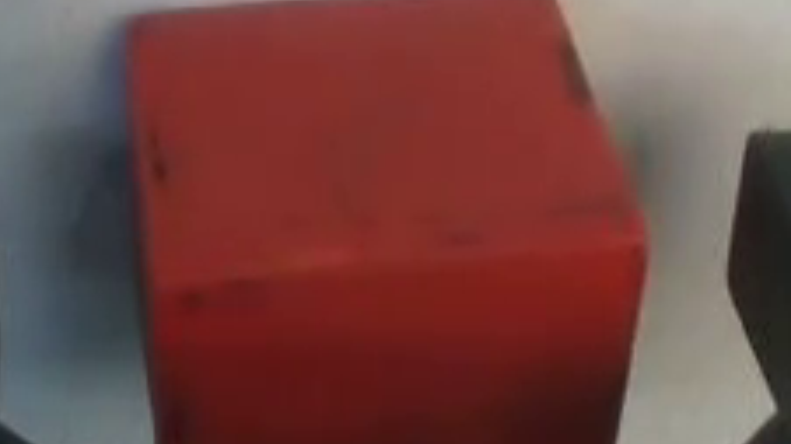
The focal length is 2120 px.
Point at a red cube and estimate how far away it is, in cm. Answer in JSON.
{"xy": [390, 225], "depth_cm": 21.8}
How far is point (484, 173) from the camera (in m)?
0.22
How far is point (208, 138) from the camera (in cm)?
23.0
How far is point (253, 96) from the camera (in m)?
0.23
